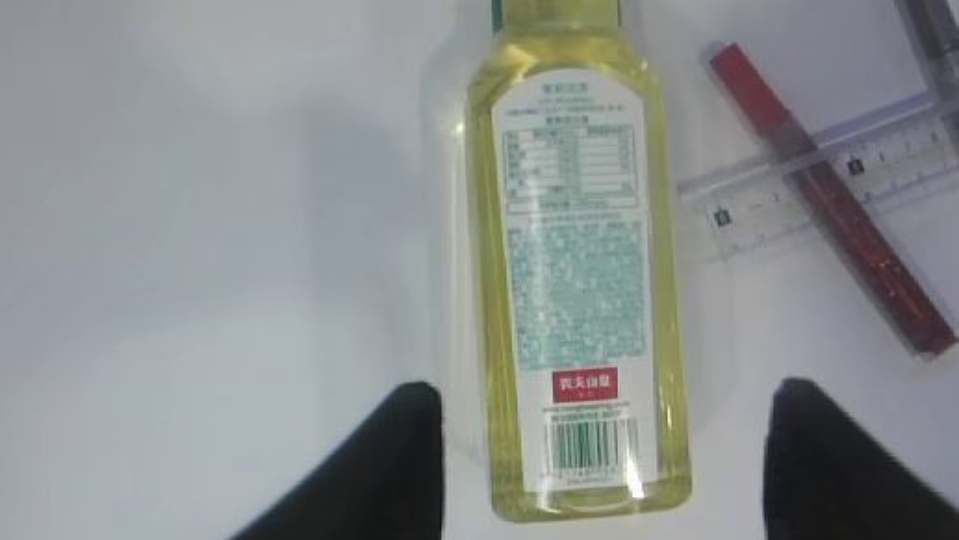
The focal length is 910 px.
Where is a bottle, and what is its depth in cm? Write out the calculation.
Pixel: (570, 173)
Edge pixels: (470, 187), (668, 173)
Size in pixels = √((668 − 470)² + (187 − 173)²) = 198 px
Actual size ≈ 5.8 cm
Distance from the camera = focal length × actual size ÷ size in pixels = 910 × 5.8 ÷ 198 = 26.7 cm
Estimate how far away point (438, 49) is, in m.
0.321
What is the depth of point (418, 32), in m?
0.321
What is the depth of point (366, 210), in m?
0.314
